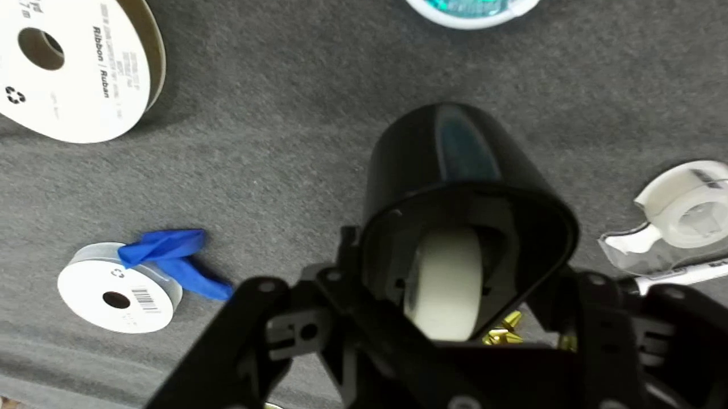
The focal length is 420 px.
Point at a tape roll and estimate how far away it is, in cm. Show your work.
Location: (122, 299)
Opposite edges: (71, 260), (167, 324)
Apparent span = sqrt((167 - 71)^2 + (324 - 260)^2) = 115 px
Real span: about 8.3 cm
Distance = focal length * real span / apparent span = 420 * 8.3 / 115 = 30.3 cm
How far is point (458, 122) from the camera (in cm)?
15.4
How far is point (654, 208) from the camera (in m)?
0.260
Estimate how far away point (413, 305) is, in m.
0.151
